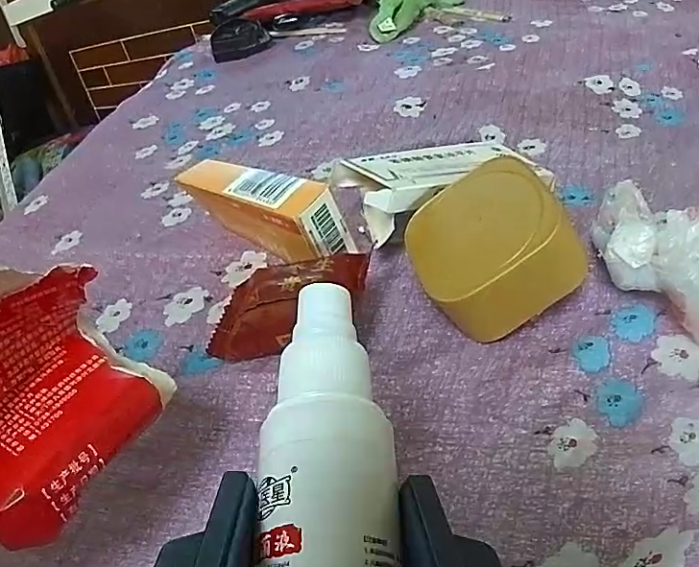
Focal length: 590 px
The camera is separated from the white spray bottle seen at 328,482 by 105 mm.
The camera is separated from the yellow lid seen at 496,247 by 219 mm.
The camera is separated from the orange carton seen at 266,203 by 269 mm.
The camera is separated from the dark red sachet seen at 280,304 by 238 mm.
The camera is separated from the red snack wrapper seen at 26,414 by 150 mm.
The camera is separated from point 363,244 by 304 mm.
